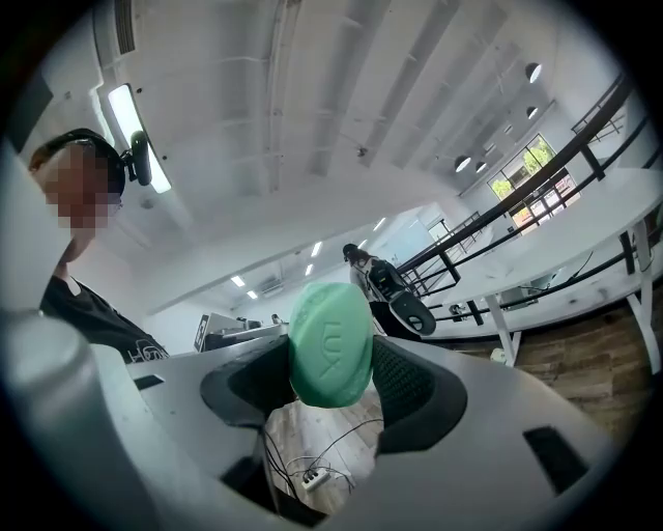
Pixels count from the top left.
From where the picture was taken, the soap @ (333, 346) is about 89 millimetres away.
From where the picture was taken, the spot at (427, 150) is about 4241 millimetres away.
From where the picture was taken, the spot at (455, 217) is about 5391 millimetres away.
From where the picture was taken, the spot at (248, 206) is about 2611 millimetres away.
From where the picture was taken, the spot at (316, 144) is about 2630 millimetres away.
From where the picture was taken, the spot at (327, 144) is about 2726 millimetres away.
